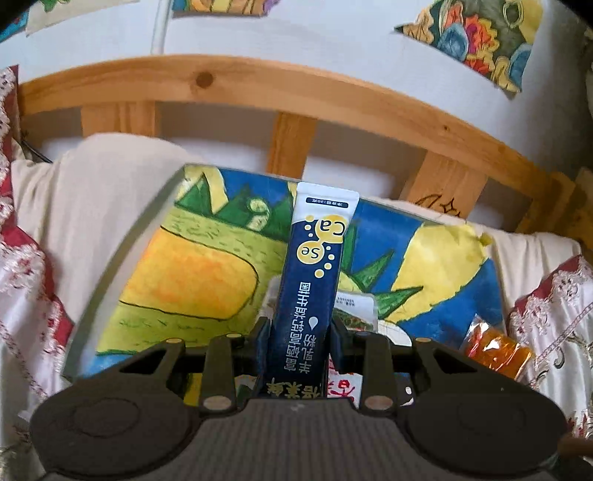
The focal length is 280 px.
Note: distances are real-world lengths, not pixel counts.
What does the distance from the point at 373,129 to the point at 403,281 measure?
0.170 meters

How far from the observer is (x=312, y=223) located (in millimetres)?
157

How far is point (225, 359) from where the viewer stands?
7.9cm

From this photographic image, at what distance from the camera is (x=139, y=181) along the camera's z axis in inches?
9.31

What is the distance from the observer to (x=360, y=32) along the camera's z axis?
0.823 ft

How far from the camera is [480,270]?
24.9 centimetres

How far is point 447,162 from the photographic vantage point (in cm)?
30.3

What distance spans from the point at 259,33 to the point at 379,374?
365 millimetres

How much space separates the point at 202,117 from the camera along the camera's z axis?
10.83 inches

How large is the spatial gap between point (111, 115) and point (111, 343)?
26.3cm

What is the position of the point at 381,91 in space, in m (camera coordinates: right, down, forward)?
(0.089, -0.180, 0.248)

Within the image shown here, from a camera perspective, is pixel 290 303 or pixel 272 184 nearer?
pixel 290 303

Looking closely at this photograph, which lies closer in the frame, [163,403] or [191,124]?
[163,403]

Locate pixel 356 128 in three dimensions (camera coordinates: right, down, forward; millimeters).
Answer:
(70, -154, 298)

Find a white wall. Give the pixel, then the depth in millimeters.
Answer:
(297, 41), 261 millimeters

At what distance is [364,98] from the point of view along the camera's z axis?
0.254 meters

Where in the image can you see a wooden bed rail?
(334, 100)

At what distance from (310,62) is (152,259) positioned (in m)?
0.293

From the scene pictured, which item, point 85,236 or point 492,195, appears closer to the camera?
point 85,236

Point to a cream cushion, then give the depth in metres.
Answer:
(100, 192), 0.215 metres
